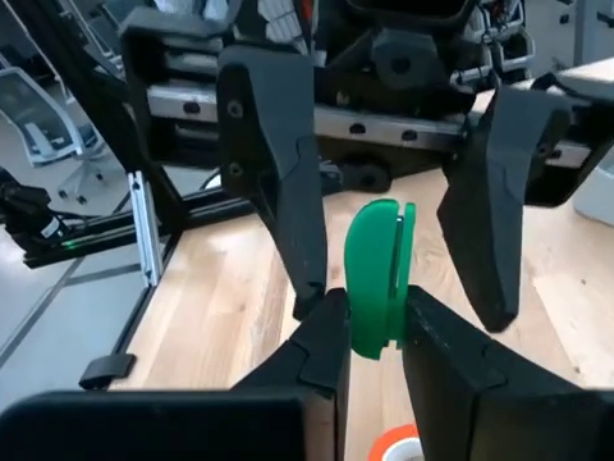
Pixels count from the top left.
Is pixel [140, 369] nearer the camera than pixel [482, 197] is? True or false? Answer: false
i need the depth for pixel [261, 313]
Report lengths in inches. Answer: About 17.0 inches.
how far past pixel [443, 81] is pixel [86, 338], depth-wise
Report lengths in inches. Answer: 68.1 inches.
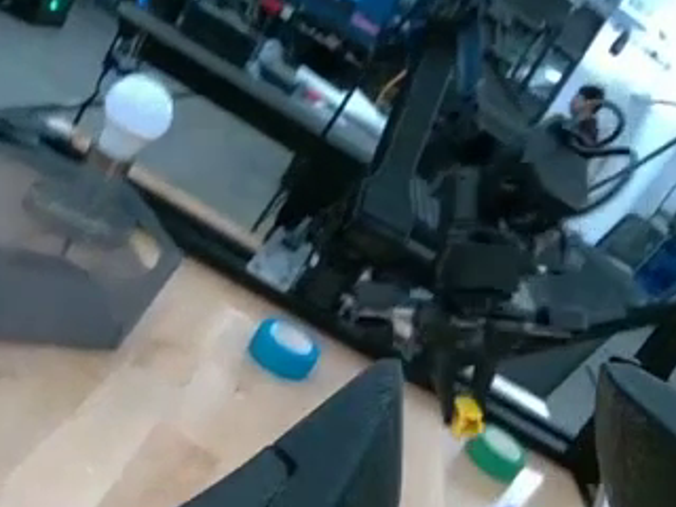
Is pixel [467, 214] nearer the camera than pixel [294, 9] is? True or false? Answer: true
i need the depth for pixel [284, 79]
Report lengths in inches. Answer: About 45.1 inches.
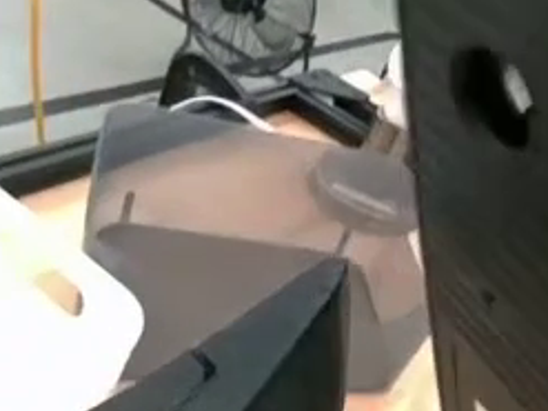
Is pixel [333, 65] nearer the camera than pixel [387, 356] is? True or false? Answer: false
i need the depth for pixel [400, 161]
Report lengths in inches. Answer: About 20.9 inches.
